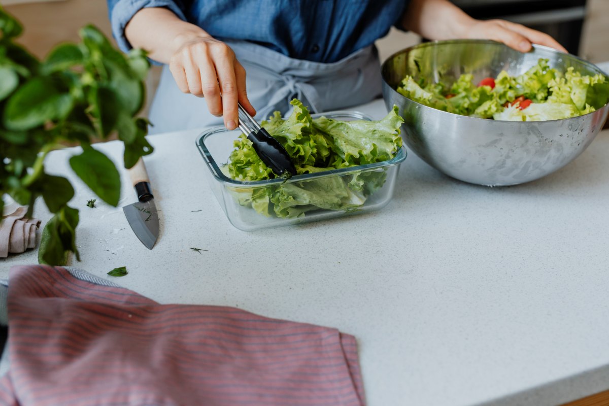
Distance of the glass food container from the lens?
A. 1.586 m
B. 0.914 m
B
How far is the small knife at <142, 207> to the black silicone tongs at <265, 145>?
A. 0.773 m
B. 0.186 m
C. 0.091 m
D. 0.379 m
B
Let me know whether the black silicone tongs at <265, 145> is farther from the camera than 0.36 m.
A. Yes
B. No
A
Taking the small knife at <142, 207> as the reference, how far behind it is the gray apron at <273, 86> in depth?
A. 0.286 m
B. 0.140 m
C. 0.069 m
A
From where this photo was taken, how far away is pixel <484, 250>?
A. 0.921 m
B. 1.961 m
A
Is distance camera to pixel <409, 233> smaller than 2 m?
A. Yes
B. No
A
